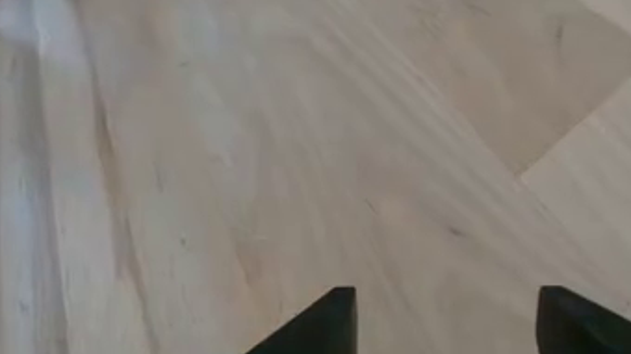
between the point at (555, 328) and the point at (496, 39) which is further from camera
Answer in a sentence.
The point at (496, 39) lies farther out.
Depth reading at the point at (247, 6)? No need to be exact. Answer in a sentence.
That's 29 centimeters.
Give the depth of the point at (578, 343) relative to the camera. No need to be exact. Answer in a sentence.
That's 8 centimeters.
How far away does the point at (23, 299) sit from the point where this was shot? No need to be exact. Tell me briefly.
Depth: 31 centimeters.
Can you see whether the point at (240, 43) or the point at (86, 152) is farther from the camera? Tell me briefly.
Looks like the point at (86, 152).
